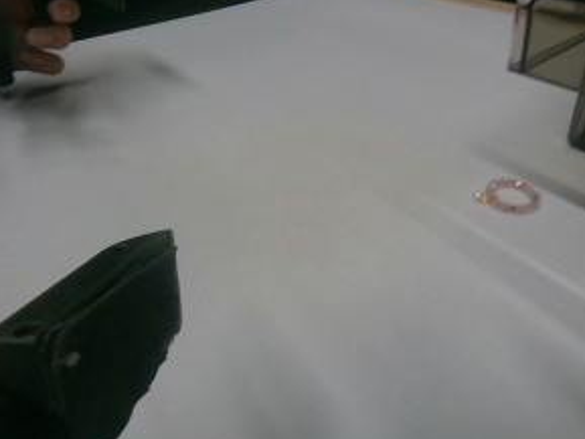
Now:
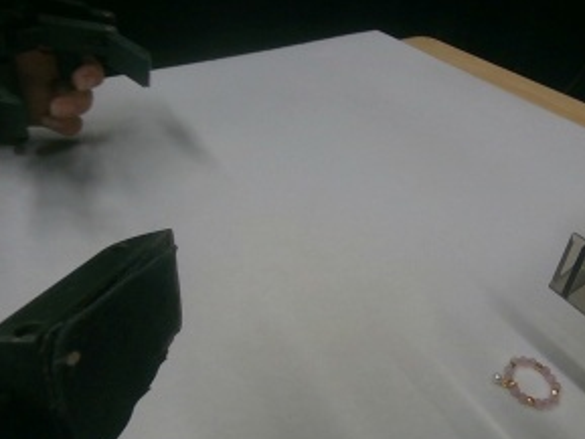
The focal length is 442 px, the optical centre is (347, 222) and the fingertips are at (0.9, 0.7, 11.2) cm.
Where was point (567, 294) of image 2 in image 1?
[526, 68]
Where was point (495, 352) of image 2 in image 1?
[476, 180]
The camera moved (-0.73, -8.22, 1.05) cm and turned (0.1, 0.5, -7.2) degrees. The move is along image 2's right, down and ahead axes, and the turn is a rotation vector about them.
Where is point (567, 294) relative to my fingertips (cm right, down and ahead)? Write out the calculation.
Same point in image 1: (526, 68)
Lens distortion: small
With the camera's turn undone = (526, 68) rotated by (-0.1, -0.5, 7.2) degrees = (539, 93)
Disparity in y = 93 - 294 = -201 px
Pixels from centre = 93 - 222 = -129 px
Depth = (focal length × move down - pixels from centre × move ahead) / disparity = (442 × (-8.22) - (-129) × 1.05) / (-201) = (-3633.24 - (-135.45)) / (-201) = -3497.79 / (-201) = 17.4 cm
Right of the camera = (x - centre x) × depth / focal length = (567 - 347) × 17.4 / 442 = 8.7 cm
Down from the camera = (y - centre y) × depth / focal length = (294 - 222) × 17.4 / 442 = 2.8 cm
Offset = (right, down, depth) - fingertips = (8.7, 2.8, 17.4) - (0.9, 0.7, 11.2) = (7.8, 2.1, 6.2) cm
Is that point where the fingertips would close? no
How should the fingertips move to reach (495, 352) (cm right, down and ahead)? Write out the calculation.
Same point in image 1: (476, 180)
Lens distortion: small
With the camera's turn undone = (476, 180) rotated by (-0.1, -0.5, 7.2) degrees = (476, 197)
Disparity in y = 197 - 352 = -155 px
Pixels from centre = 197 - 222 = -25 px
Depth = (focal length × move down - pixels from centre × move ahead) / disparity = (442 × (-8.22) - (-25) × 1.05) / (-155) = (-3633.24 - (-26.25)) / (-155) = -3606.99 / (-155) = 23.3 cm
Right of the camera = (x - centre x) × depth / focal length = (495 - 347) × 23.3 / 442 = 7.8 cm
Down from the camera = (y - centre y) × depth / focal length = (352 - 222) × 23.3 / 442 = 6.9 cm
Offset = (right, down, depth) - fingertips = (7.8, 6.9, 23.3) - (0.9, 0.7, 11.2) = (6.9, 6.2, 12.1) cm
Is that point where the fingertips would close? no
